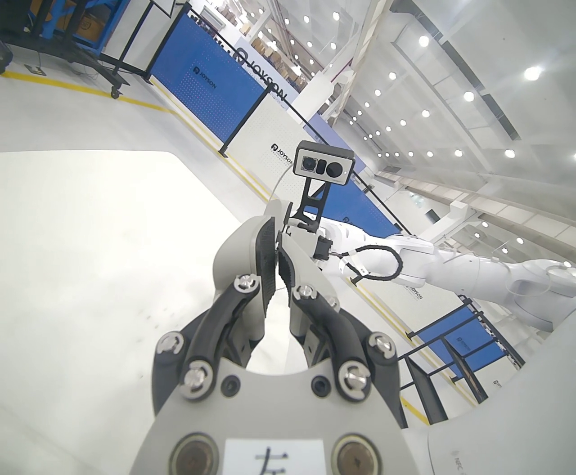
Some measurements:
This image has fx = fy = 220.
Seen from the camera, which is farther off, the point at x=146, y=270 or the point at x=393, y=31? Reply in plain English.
I think the point at x=393, y=31.

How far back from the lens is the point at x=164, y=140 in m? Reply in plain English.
I'd say 2.00 meters.

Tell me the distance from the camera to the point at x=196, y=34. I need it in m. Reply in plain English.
The camera is 2.40 meters from the point at x=196, y=34.

